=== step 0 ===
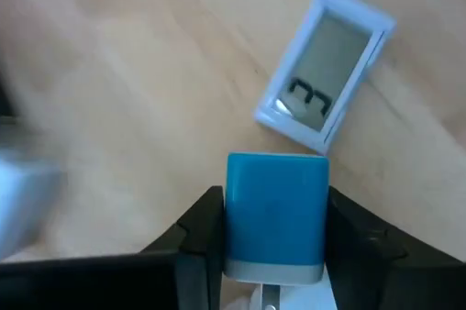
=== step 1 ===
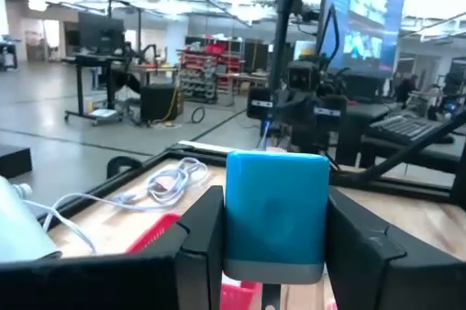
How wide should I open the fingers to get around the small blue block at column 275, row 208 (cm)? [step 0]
2.8 centimetres
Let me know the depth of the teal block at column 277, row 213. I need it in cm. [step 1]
I'd say 8.6 centimetres.
